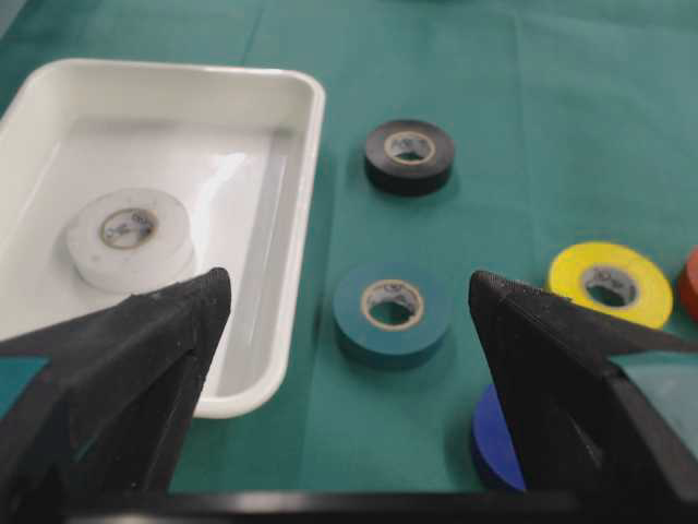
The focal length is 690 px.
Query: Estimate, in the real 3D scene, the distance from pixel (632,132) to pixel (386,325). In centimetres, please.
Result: 29.3 centimetres or so.
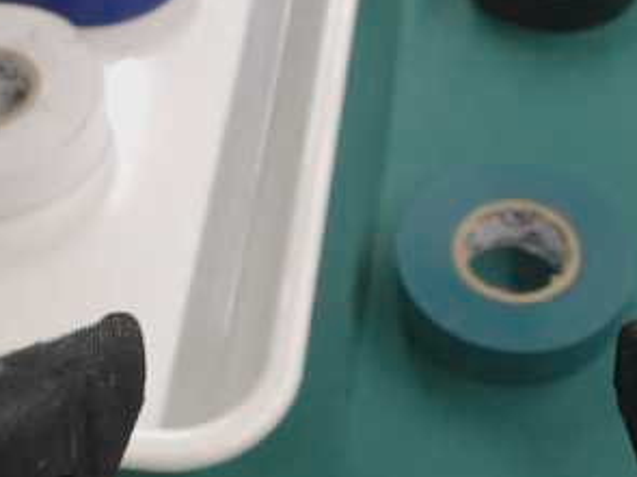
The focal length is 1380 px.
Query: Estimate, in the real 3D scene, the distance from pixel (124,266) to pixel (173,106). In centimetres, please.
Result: 6.9 centimetres or so.
